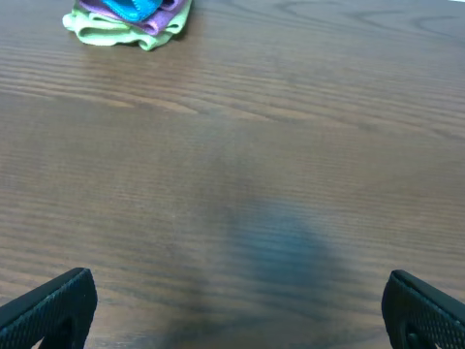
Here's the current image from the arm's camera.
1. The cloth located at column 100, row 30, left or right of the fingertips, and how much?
left by 14.6cm
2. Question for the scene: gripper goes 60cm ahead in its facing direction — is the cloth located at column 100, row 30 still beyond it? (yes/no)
no
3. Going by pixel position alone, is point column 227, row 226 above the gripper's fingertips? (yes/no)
yes
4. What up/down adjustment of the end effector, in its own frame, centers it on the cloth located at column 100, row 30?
up by 6.4cm
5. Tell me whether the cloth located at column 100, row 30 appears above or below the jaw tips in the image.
above
